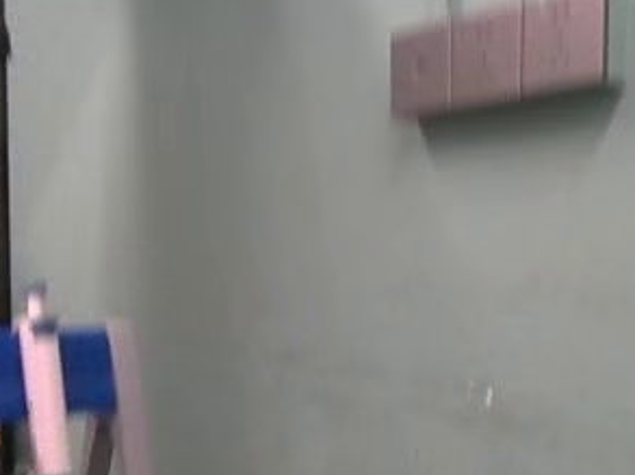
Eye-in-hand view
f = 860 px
Q1. depth of the spot at (297, 63)
No need to be exact. Reply in plain English.
A1. Maybe 111 cm.

Q2. Range to the spot at (382, 454)? No need to be exact. Reply in plain English.
A2. Around 97 cm.

Q3. Which one is more in the foreground, the spot at (614, 181) or the spot at (289, 443)? Reply in plain English.
A3. The spot at (614, 181) is nearer the lens.

Q4. Work out how far the spot at (100, 465) is from the camera's viewpoint. No need to be exact. Reply in plain English.
A4. Approximately 72 cm.

Q5. Please compare the spot at (508, 57) and the spot at (300, 63) and say which is nearer to the camera. Reply in plain English.
A5. The spot at (508, 57) sits closer.

